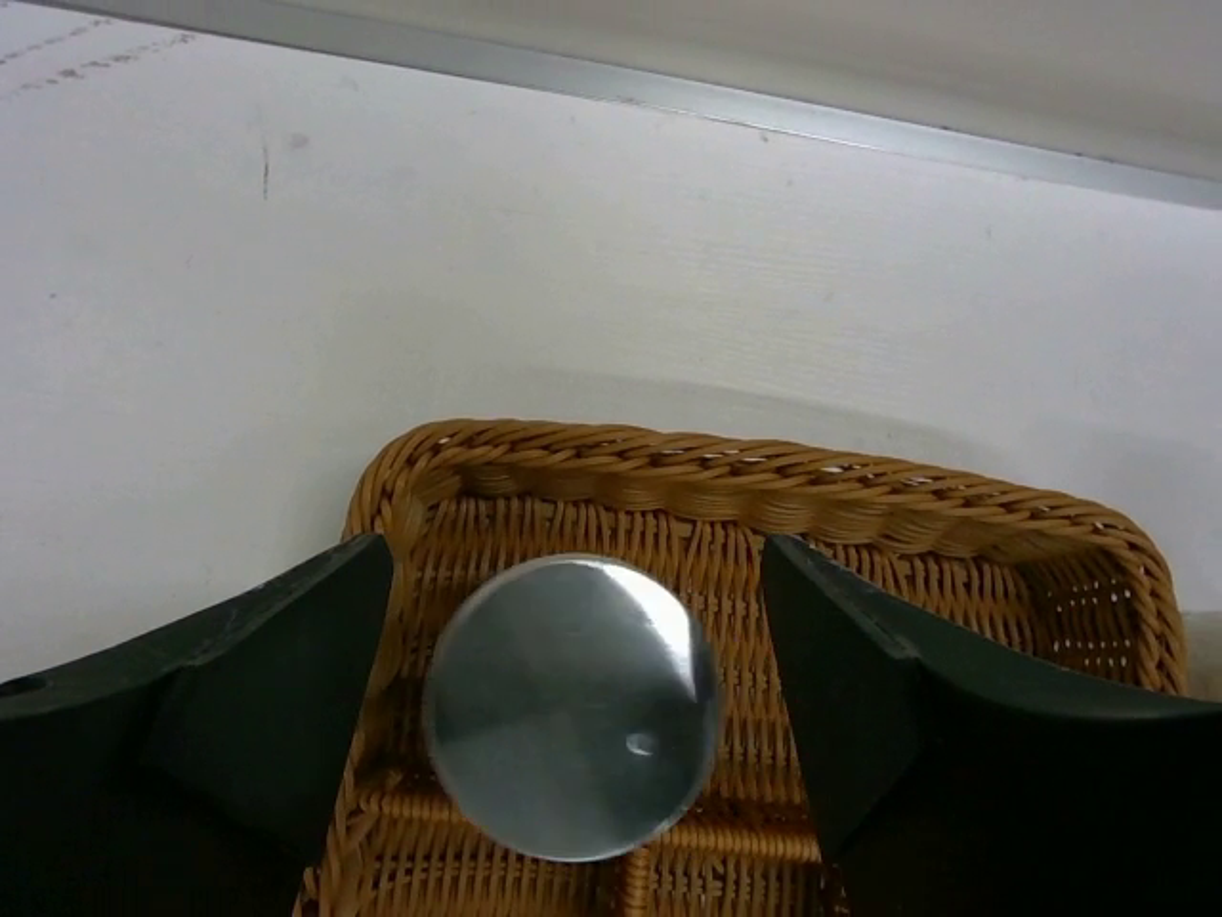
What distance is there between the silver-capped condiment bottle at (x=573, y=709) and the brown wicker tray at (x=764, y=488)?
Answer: Approximately 139 mm.
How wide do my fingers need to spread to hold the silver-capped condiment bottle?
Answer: Approximately 58 mm.
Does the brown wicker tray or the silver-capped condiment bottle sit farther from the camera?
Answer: The brown wicker tray.
